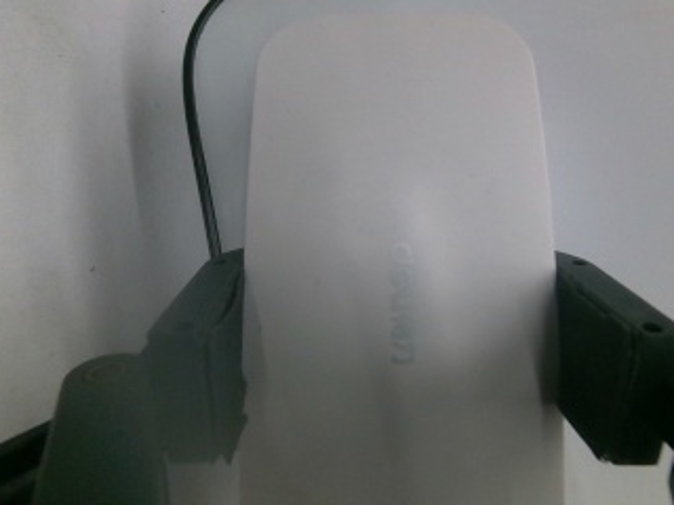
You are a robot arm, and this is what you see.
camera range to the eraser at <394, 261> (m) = 0.084
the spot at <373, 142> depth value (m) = 0.089
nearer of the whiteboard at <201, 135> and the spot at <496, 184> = spot at <496, 184>
